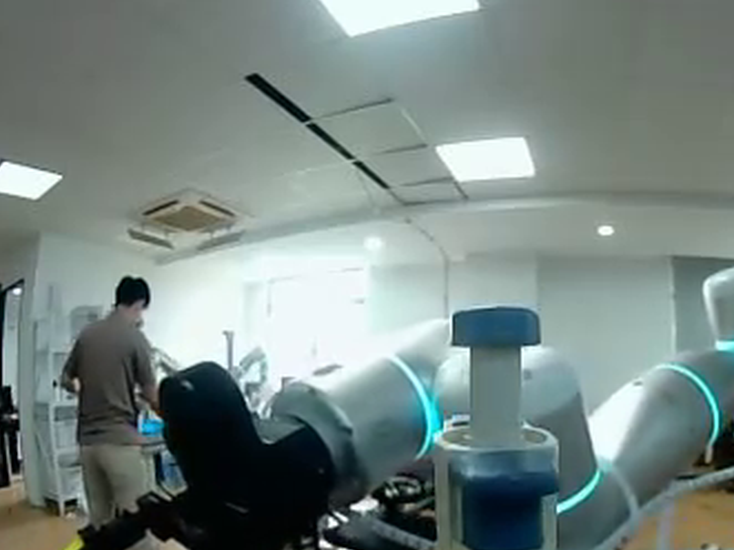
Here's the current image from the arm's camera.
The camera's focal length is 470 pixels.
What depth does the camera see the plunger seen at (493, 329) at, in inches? Roughly 3.5 inches
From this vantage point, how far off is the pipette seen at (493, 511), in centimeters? Roughly 7.6 centimeters
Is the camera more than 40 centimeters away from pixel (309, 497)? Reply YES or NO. NO
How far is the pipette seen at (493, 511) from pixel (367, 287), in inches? Roughly 226.4 inches
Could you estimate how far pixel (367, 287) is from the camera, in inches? Roughly 229.4 inches
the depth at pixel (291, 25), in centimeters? Roughly 190.8 centimeters
